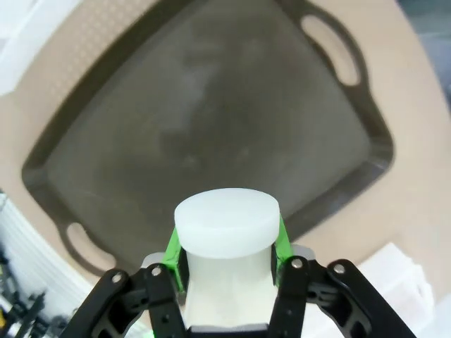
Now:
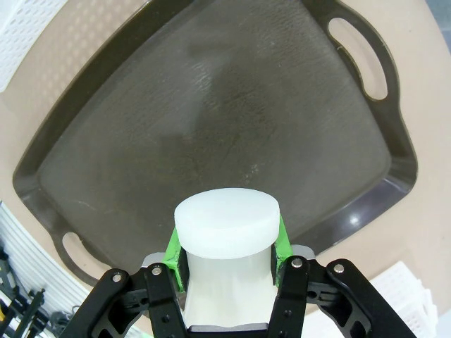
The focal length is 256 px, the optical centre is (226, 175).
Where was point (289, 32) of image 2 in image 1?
[270, 31]
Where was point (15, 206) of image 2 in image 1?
[20, 202]
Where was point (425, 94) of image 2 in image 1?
[398, 80]
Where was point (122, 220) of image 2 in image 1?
[125, 208]
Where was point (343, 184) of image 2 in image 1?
[327, 164]
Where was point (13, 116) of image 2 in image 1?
[21, 114]
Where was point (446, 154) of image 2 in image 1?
[424, 135]
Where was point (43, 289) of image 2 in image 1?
[43, 293]
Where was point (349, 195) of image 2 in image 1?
[333, 175]
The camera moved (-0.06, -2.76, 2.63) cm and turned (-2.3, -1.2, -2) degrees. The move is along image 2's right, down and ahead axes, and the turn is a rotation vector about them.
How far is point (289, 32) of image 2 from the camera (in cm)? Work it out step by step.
Match in image 1: (270, 31)
Lens distortion: too large to triangulate
Estimated depth: about 19.2 cm
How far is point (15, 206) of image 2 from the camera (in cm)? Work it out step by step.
Match in image 1: (20, 202)
Lens distortion: too large to triangulate
Estimated depth: about 28.6 cm
